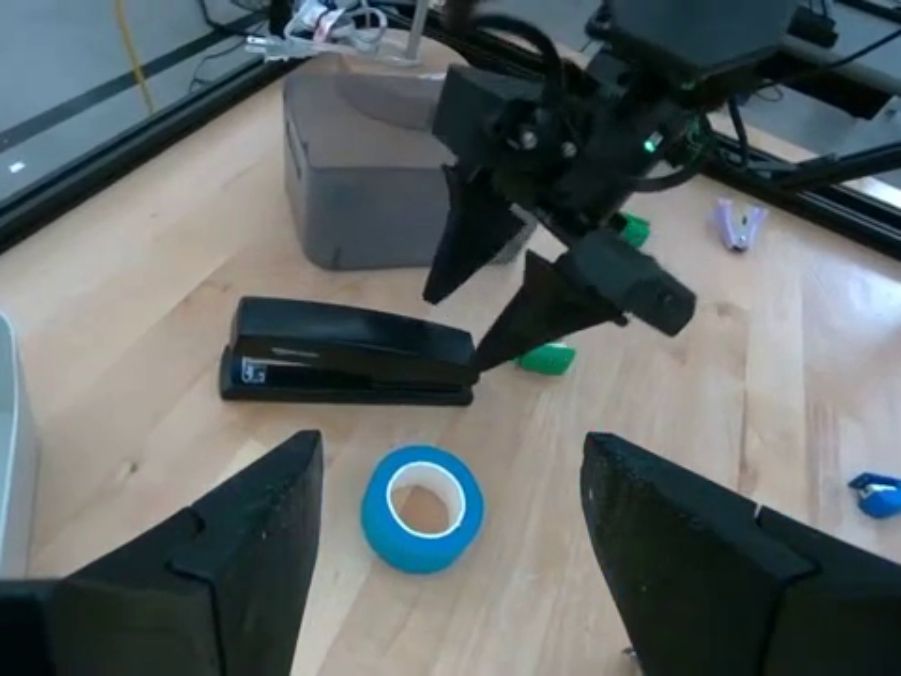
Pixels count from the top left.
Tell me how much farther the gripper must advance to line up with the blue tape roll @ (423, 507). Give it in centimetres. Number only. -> 19.0
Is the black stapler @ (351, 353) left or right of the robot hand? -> left
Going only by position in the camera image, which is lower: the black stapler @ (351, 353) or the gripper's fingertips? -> the gripper's fingertips
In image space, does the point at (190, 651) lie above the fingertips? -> no
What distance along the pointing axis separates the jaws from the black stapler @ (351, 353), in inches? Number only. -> 8.9
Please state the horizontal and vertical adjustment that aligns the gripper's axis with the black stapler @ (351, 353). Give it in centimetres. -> left 3.3 / down 6.7
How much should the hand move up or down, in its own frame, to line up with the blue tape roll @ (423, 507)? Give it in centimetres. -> down 14.5
